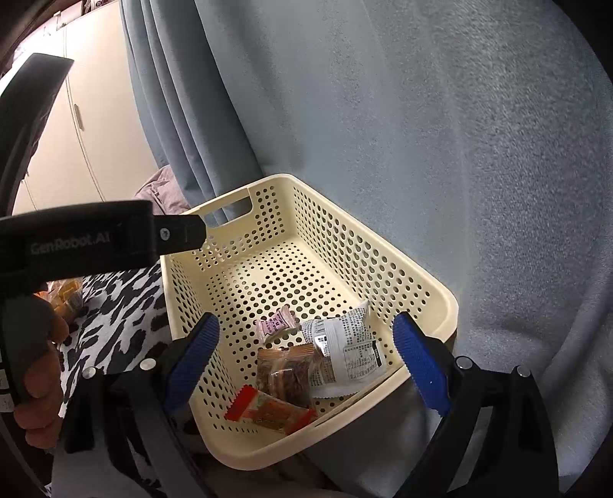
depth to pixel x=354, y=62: 12.8 cm
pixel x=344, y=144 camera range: 18.9 cm
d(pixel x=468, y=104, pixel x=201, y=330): 15.8 cm
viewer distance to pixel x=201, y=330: 8.8 cm
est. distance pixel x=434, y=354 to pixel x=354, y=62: 18.5 cm
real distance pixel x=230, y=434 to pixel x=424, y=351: 13.5 cm
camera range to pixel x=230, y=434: 11.7 cm
